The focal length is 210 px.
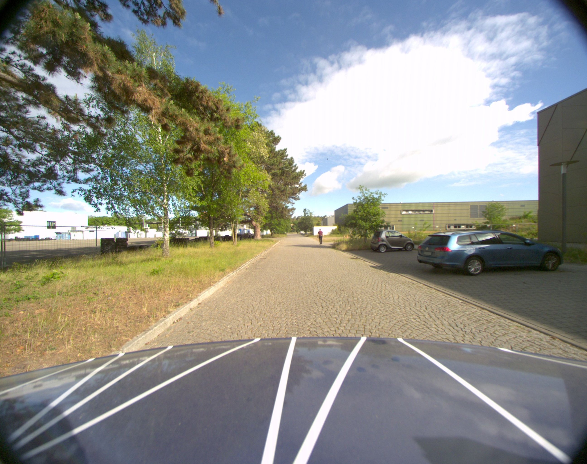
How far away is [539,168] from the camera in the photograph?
15629mm

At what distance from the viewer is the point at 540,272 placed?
695cm

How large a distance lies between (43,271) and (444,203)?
86575mm

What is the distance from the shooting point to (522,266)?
678 centimetres

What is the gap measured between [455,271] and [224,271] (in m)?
8.02

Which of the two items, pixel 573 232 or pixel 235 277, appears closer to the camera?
pixel 235 277

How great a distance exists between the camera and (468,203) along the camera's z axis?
228 ft

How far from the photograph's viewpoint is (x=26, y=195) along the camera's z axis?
7.65 metres

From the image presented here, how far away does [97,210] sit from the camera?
29.8ft

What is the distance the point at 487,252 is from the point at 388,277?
315cm

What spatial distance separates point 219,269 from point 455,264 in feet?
26.8

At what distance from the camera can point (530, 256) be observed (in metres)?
6.79

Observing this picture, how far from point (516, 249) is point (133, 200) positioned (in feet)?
56.3

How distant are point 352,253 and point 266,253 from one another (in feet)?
21.7

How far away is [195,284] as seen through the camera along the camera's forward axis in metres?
5.96

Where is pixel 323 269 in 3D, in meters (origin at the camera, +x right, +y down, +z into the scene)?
(1.25, 1.53, 9.05)

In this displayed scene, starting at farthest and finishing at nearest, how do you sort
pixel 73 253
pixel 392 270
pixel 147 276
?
pixel 73 253 > pixel 392 270 > pixel 147 276

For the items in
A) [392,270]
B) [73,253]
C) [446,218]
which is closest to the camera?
[392,270]

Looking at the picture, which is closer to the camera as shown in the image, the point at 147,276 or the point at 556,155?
the point at 147,276

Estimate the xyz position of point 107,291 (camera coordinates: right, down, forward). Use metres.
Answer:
(-4.55, 1.37, 5.00)

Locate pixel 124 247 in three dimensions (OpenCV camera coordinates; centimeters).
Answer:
(-1080, 82, 1310)

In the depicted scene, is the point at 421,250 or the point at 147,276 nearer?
the point at 147,276

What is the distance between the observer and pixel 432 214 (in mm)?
69499
